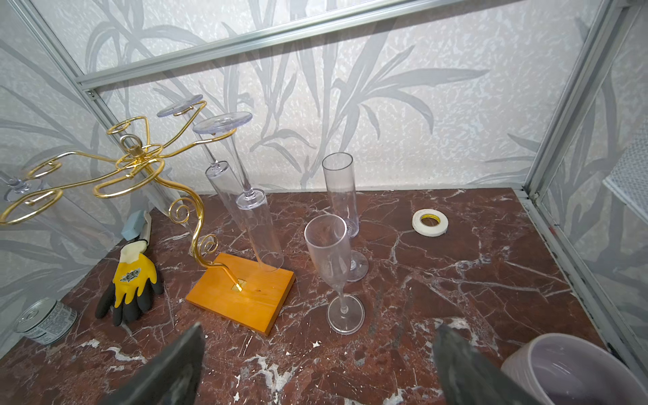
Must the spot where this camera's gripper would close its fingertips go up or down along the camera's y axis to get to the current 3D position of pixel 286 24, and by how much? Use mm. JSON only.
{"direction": "up", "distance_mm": 386}

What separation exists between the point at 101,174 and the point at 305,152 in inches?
26.37

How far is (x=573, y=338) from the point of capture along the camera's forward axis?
25.6cm

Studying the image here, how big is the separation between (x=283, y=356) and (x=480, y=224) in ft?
1.55

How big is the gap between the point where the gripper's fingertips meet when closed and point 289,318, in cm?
37.7

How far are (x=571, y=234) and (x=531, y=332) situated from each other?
274 mm

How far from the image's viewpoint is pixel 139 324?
1.618 ft

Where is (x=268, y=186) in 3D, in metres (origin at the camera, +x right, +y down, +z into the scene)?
(-0.167, -0.056, 0.791)

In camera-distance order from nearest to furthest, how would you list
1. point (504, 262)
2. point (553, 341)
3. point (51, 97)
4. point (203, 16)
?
point (553, 341) < point (504, 262) < point (203, 16) < point (51, 97)

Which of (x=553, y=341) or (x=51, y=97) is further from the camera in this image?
(x=51, y=97)

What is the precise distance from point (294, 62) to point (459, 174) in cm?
50.3

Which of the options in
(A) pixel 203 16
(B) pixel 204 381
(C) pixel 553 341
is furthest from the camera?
(A) pixel 203 16

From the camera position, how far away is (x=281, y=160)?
71.4 cm

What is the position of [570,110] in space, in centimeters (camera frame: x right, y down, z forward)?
(49.9, -17.1, 44.5)

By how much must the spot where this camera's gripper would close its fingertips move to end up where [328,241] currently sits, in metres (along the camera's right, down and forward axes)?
(0.016, -0.003, 0.218)

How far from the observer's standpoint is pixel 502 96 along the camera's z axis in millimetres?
482

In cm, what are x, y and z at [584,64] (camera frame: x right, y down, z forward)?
(48.3, -23.5, 41.0)

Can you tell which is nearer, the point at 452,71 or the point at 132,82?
the point at 452,71

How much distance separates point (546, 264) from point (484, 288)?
124 millimetres

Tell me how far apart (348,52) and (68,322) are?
84.9cm

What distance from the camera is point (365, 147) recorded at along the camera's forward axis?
0.63m

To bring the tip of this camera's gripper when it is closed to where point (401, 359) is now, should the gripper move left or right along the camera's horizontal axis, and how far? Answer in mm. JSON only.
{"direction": "right", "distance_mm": 131}

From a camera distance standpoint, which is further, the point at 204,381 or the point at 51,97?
the point at 51,97

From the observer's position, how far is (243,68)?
565 millimetres

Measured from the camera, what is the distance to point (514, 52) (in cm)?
43.5

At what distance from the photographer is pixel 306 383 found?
355 millimetres

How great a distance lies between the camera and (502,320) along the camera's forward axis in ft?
1.19
